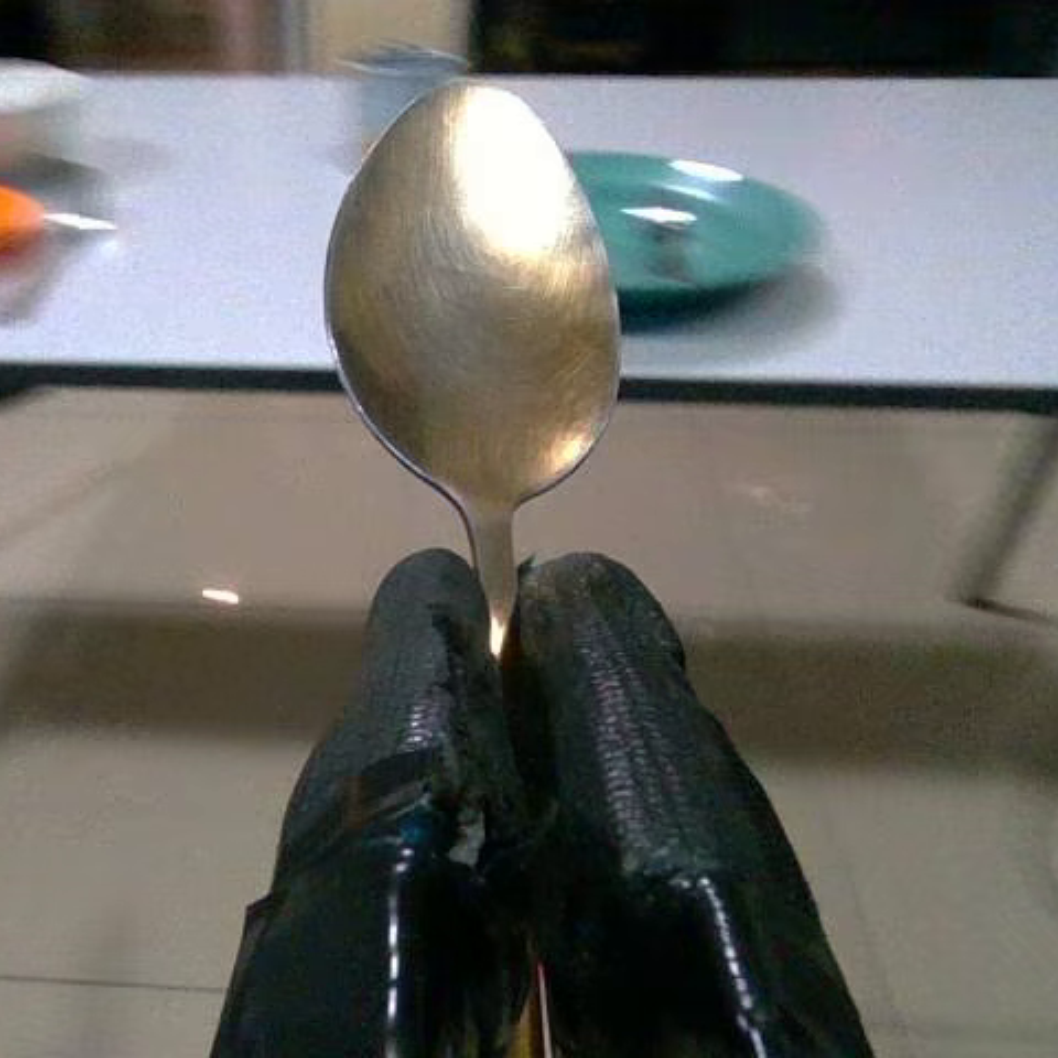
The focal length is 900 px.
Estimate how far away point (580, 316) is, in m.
0.111
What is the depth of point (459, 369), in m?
0.110
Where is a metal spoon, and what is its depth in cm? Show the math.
Pixel: (474, 300)
Opposite edges: (366, 419), (606, 259)
Size in pixels = √((606 - 366)² + (419 - 259)²) = 288 px
Real size ≈ 3.7 cm
Depth = focal length · real size / size in pixels = 900 · 3.7 / 288 = 11.6 cm
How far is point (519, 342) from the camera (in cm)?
11.0
